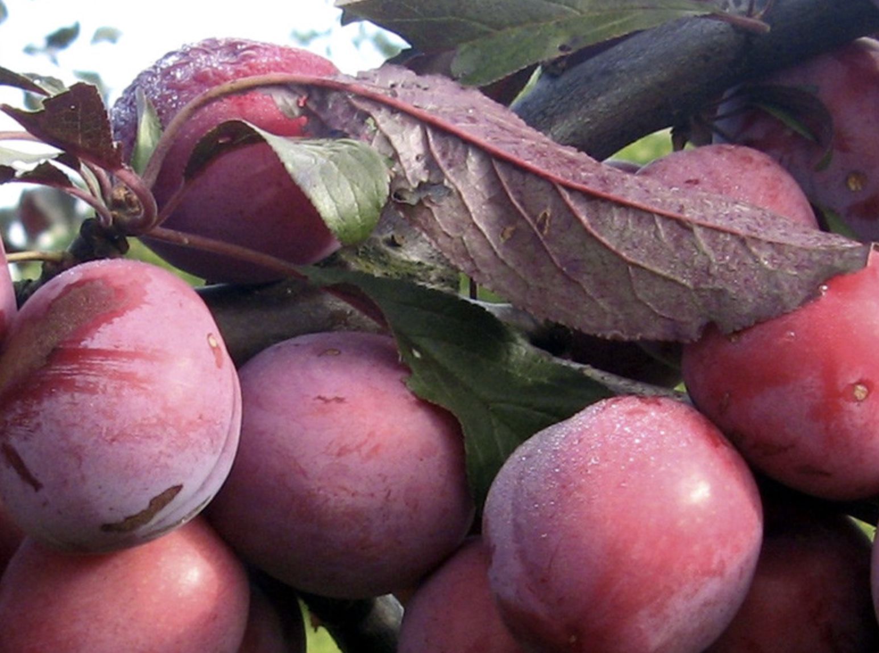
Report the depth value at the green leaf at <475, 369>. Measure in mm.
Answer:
Approximately 271 mm.
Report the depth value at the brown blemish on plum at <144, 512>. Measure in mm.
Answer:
Approximately 237 mm.
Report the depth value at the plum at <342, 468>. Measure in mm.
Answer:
Approximately 255 mm.
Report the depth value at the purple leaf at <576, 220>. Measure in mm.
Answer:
Approximately 258 mm.
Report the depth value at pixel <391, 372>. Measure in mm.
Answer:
Approximately 265 mm.
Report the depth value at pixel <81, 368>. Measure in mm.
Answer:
Approximately 234 mm.
